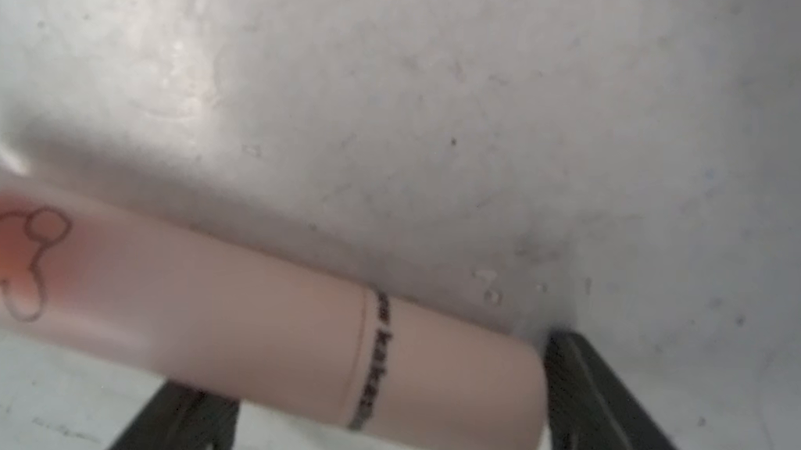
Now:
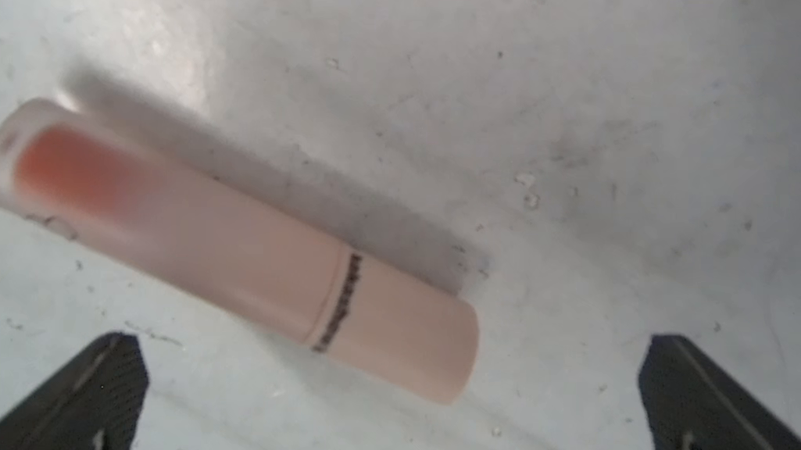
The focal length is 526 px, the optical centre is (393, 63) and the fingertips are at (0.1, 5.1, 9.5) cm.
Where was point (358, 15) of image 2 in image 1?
[280, 97]
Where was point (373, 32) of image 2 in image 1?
[300, 116]
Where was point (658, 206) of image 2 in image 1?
[638, 301]
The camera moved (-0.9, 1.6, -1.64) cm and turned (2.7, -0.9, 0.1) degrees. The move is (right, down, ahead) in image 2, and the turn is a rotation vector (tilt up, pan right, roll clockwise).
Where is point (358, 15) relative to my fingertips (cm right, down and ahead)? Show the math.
In image 1: (280, 97)
Lens distortion: small
Without the rotation = (280, 97) rotated by (-2.7, 0.9, -0.1) degrees = (288, 122)
Parallax in y = 122 - 15 = 107 px
Pixels from centre = 122 - 63 = 59 px
Depth = (focal length × move down - pixels from centre × move ahead) / parallax = (526 × 1.6 - 59 × (-1.64)) / 107 = (841.6 - (-96.76)) / 107 = 938.36 / 107 = 8.8 cm
Right of the camera = (x - centre x) × depth / focal length = (358 - 393) × 8.8 / 526 = -0.6 cm
Down from the camera = (y - centre y) × depth / focal length = (15 - 63) × 8.8 / 526 = -0.8 cm
From the fingertips = (right, down, depth) - fingertips = (-0.6, -0.8, 8.8) - (0.1, 5.1, 9.5) = (-0.7, -5.9, -0.7) cm
Between the fingers? no
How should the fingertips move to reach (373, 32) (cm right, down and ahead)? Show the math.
In image 1: (300, 116)
Lens distortion: small
Without the rotation = (300, 116) rotated by (-2.7, 0.9, -0.1) degrees = (308, 141)
Parallax in y = 141 - 32 = 109 px
Pixels from centre = 141 - 63 = 78 px
Depth = (focal length × move down - pixels from centre × move ahead) / parallax = (526 × 1.6 - 78 × (-1.64)) / 109 = (841.6 - (-127.92)) / 109 = 969.52 / 109 = 8.9 cm
Right of the camera = (x - centre x) × depth / focal length = (373 - 393) × 8.9 / 526 = -0.3 cm
Down from the camera = (y - centre y) × depth / focal length = (32 - 63) × 8.9 / 526 = -0.5 cm
From the fingertips = (right, down, depth) - fingertips = (-0.3, -0.5, 8.9) - (0.1, 5.1, 9.5) = (-0.4, -5.6, -0.6) cm
Between the fingers? no
